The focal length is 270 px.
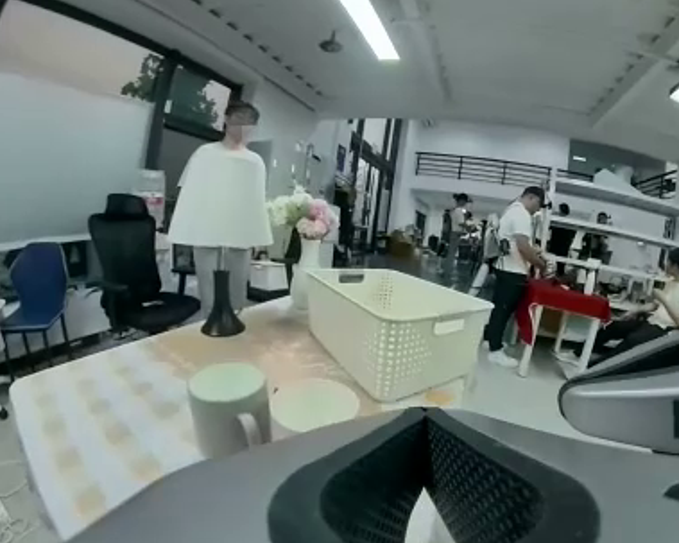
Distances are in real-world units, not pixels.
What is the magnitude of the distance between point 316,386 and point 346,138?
501.0cm

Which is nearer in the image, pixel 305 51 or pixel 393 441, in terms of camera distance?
pixel 393 441

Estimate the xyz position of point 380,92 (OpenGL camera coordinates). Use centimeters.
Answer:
(43.6, 243.1, -328.7)

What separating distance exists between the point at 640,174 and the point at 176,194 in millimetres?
6939

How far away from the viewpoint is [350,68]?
284.8 cm

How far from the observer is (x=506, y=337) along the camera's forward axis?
7.225 feet

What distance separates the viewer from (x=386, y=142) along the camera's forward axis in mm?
4987

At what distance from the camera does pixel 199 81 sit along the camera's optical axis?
8.372 feet

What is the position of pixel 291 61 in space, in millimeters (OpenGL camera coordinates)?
(-699, 2435, -2839)

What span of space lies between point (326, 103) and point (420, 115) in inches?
56.46

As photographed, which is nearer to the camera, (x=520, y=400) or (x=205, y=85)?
(x=520, y=400)

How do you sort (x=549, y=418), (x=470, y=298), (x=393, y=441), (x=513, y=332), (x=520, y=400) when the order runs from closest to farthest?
(x=393, y=441)
(x=470, y=298)
(x=549, y=418)
(x=520, y=400)
(x=513, y=332)

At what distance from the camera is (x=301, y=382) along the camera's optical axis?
10.80 inches

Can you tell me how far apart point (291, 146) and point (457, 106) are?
2110 mm

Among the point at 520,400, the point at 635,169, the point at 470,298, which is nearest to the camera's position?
the point at 470,298

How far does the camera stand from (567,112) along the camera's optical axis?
2.27m

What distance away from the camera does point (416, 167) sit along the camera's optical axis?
4885 millimetres

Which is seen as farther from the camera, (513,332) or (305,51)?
(305,51)

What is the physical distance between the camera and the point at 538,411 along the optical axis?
52.87 inches

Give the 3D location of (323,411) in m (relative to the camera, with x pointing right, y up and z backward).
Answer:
(-0.019, -0.122, -0.229)

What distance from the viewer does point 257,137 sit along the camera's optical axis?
3031mm

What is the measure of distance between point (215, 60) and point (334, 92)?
5.508 feet

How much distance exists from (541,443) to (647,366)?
10.0 cm
